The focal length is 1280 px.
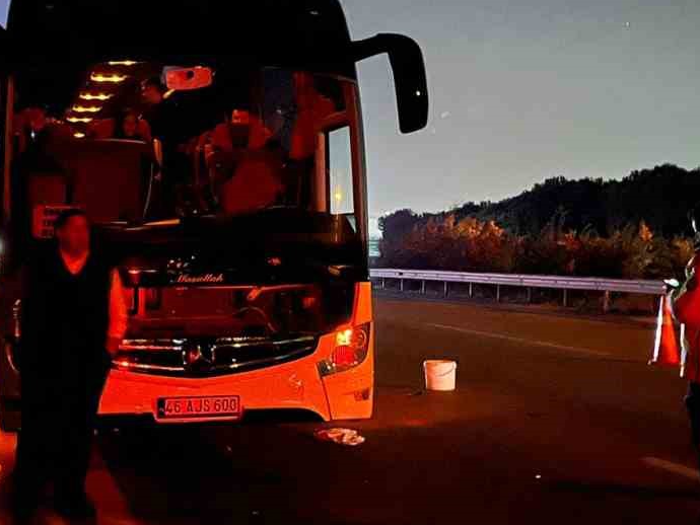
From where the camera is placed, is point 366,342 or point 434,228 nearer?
point 366,342

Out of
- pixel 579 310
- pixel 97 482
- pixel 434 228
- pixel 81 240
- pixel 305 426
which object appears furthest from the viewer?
pixel 434 228

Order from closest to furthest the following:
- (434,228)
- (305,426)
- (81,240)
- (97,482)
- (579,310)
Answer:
(81,240), (97,482), (305,426), (579,310), (434,228)

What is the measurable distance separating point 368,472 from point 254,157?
2.63 m

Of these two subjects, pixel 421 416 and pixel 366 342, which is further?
pixel 421 416

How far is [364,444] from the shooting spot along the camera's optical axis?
11.1m

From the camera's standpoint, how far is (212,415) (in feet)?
30.9

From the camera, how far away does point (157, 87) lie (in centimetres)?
1008

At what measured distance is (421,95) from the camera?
9.81m

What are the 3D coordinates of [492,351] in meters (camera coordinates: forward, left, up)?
(20.72, -2.23, -1.39)

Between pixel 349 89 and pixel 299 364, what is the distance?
225 cm

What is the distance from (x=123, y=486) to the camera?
9.27 metres

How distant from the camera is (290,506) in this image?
844 cm

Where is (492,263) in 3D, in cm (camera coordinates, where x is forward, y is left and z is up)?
(4676, -505, 0)

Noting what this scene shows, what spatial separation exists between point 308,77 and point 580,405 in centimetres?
545

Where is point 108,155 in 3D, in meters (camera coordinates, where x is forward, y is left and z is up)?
(10.14, 1.94, 0.86)

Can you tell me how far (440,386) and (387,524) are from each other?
280 inches

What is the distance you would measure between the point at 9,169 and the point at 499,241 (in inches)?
1533

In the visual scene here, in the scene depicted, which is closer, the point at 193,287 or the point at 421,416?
the point at 193,287

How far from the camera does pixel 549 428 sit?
40.0 feet

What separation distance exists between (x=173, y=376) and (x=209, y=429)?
3224 millimetres

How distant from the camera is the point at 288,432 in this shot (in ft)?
39.9

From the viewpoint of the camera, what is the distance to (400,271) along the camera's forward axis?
48.3 metres
